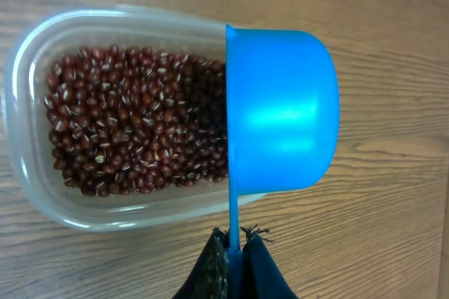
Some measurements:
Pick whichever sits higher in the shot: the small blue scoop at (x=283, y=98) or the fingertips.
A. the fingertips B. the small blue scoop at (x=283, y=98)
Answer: B. the small blue scoop at (x=283, y=98)
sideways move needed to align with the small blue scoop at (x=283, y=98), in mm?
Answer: right 15 mm
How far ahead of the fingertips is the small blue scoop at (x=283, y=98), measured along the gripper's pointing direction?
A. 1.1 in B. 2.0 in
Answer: A. 1.1 in
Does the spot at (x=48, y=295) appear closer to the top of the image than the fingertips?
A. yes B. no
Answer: B. no
